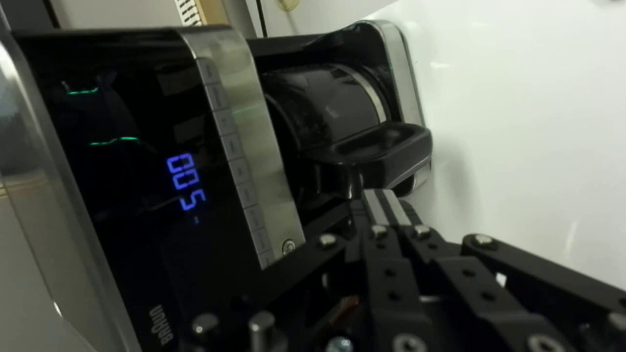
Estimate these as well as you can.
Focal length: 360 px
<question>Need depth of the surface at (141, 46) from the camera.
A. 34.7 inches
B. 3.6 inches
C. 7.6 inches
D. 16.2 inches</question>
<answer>C.</answer>
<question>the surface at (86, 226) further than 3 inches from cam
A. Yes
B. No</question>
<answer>A.</answer>
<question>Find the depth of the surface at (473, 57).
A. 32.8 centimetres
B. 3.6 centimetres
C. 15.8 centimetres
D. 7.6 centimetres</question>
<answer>A.</answer>
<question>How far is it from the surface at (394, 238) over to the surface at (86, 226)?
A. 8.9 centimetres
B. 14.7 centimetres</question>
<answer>B.</answer>
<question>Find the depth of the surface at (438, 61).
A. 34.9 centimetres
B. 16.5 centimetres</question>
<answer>A.</answer>
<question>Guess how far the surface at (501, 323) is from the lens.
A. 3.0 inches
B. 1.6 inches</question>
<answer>A.</answer>
